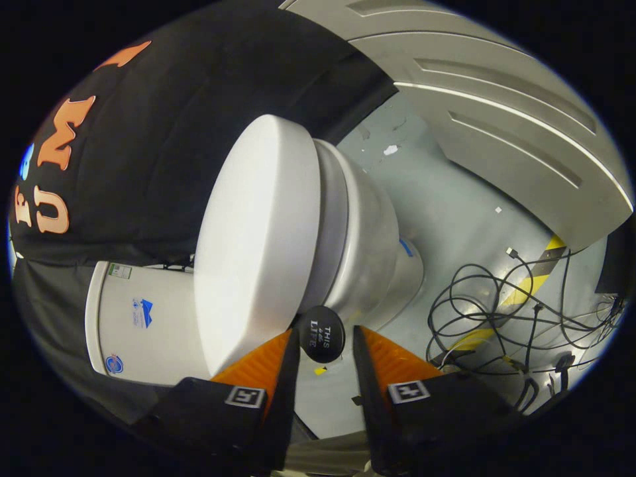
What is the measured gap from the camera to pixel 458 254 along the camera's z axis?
40.1cm

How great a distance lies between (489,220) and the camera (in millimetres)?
359

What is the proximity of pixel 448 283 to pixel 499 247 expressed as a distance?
153 mm

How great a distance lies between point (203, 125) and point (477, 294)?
1019 mm

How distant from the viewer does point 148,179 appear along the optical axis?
0.65 metres

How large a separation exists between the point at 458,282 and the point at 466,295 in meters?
0.04

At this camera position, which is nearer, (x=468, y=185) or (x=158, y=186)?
(x=468, y=185)

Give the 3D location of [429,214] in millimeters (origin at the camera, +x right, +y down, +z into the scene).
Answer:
(271, -69, 467)

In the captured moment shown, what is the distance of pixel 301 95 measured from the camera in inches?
25.42

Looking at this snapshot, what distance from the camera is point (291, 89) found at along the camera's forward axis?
60.8 centimetres

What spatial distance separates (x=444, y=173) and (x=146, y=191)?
1108 mm

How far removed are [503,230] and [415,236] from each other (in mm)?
225

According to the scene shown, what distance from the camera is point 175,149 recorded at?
62.4cm

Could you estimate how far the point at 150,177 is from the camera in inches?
25.64

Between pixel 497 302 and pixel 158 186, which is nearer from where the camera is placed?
pixel 497 302

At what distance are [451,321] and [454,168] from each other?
1.376 ft

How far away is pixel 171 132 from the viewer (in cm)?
55.8

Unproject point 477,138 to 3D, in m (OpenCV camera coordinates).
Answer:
(0.238, -0.174, 0.214)

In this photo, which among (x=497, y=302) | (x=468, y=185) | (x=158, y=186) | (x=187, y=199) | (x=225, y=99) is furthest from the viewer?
(x=187, y=199)

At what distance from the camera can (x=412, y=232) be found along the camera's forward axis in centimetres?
49.0

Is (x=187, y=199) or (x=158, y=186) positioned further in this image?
(x=187, y=199)

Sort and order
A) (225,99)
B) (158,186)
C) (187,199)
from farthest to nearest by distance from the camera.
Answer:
(187,199) → (158,186) → (225,99)

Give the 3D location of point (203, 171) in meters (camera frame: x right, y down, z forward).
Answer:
(-0.483, -0.324, 0.767)
